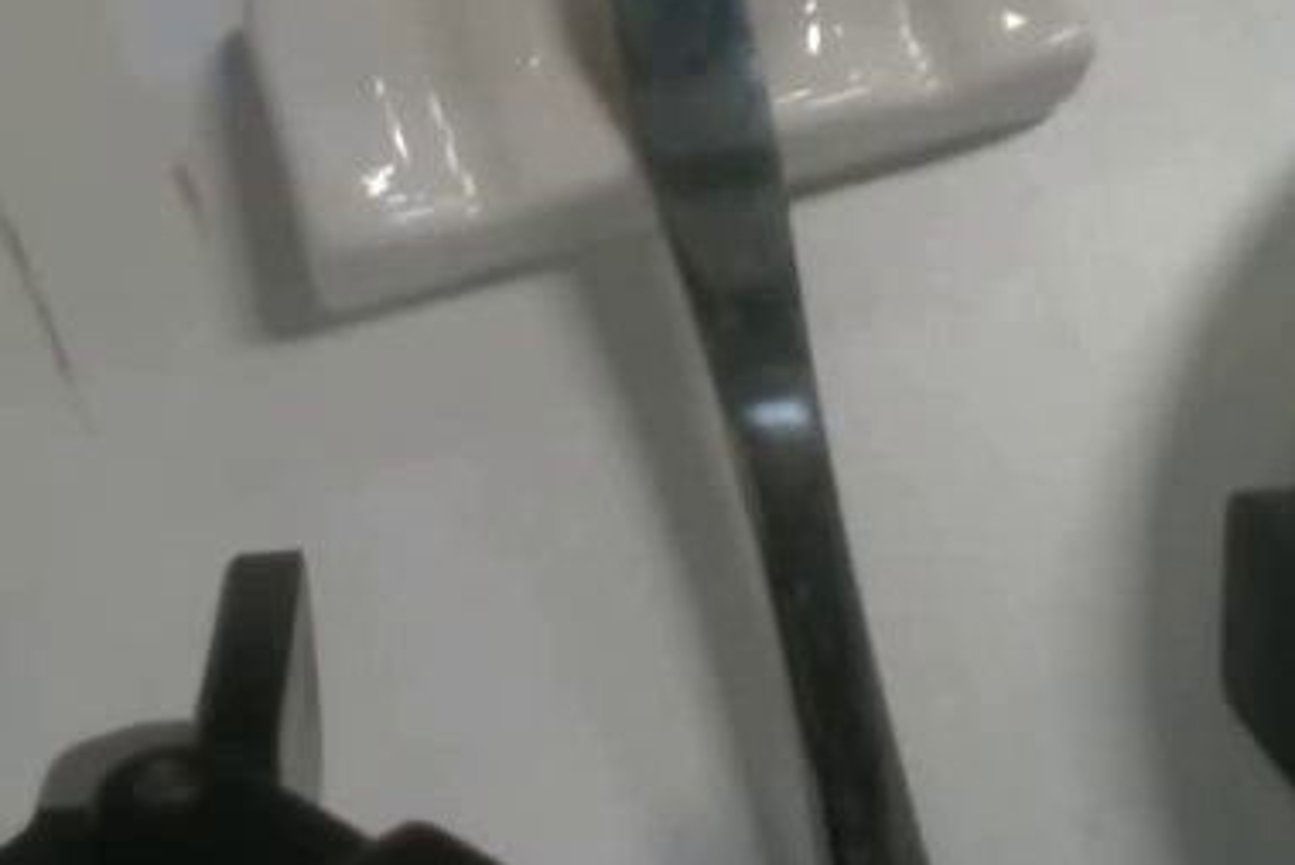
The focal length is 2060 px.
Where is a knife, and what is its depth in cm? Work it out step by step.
Location: (695, 76)
Opposite edges: (675, 247), (789, 223)
Span in the image = √((789 - 675)² + (247 - 223)²) = 116 px
Actual span ≈ 1.4 cm
Distance = focal length × actual span / span in the image = 2060 × 1.4 / 116 = 24.9 cm
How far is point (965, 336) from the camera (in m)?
0.27
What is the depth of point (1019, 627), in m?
0.26
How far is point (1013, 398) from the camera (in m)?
0.27
